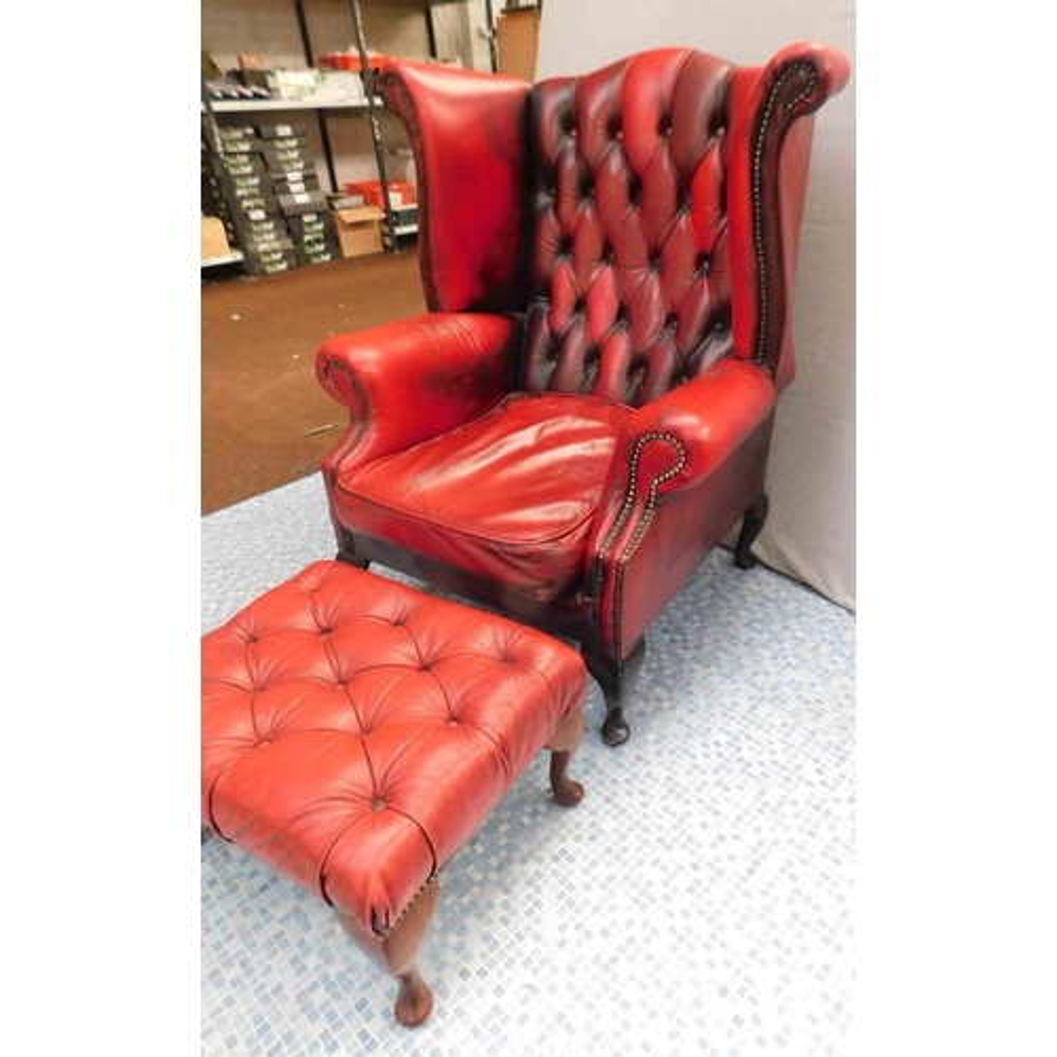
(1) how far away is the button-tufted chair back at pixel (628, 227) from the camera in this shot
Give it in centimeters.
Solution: 158.7 cm
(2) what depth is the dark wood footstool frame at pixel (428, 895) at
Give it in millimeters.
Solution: 1027 mm
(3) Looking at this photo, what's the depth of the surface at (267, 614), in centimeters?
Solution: 126.7 cm
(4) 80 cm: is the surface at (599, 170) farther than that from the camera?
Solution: yes
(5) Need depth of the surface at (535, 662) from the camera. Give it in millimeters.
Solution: 1166 mm
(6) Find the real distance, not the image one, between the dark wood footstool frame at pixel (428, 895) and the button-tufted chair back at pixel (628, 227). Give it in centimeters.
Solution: 110.8 cm
